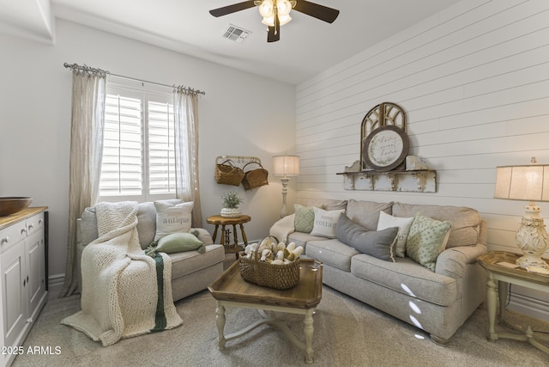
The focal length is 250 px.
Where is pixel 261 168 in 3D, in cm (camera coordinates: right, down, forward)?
(-22, -24, 406)

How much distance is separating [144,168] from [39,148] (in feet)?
3.30

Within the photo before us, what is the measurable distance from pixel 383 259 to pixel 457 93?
74.8 inches

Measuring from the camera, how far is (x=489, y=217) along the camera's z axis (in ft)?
7.87

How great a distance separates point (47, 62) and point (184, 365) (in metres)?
3.24

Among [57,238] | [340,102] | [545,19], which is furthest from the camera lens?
[340,102]

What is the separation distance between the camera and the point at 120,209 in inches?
102

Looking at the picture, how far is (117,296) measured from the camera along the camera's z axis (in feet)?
6.29

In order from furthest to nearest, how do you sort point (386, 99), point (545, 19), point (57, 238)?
1. point (386, 99)
2. point (57, 238)
3. point (545, 19)

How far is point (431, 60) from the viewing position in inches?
109

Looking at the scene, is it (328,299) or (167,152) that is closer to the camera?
(328,299)

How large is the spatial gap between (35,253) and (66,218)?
620 millimetres

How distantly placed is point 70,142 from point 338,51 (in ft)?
11.5

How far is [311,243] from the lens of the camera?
2934 mm

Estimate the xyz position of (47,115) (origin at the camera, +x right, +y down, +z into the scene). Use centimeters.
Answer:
(-242, -72, 264)

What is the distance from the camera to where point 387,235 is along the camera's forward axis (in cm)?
228

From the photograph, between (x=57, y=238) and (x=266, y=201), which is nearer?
(x=57, y=238)

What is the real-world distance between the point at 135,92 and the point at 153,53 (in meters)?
0.60

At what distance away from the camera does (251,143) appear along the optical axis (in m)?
4.13

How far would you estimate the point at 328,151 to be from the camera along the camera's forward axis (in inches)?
158

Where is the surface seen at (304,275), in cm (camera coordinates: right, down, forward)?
(24, 75, 204)

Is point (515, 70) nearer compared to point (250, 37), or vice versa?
point (515, 70)

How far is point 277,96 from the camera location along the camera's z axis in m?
4.45
